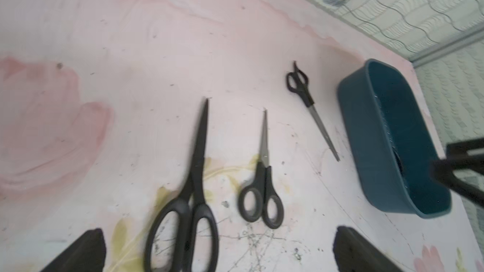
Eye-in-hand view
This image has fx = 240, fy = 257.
<question>how far forward along the tool axis is the black scissors near (188, 215) relative to the finger tips
No need to be exact.</question>
<answer>98 millimetres</answer>
<question>How big is the sideways gap from the hand to the black scissors near (188, 215), and which way? No need to be exact.</question>
<answer>Left 28 millimetres</answer>
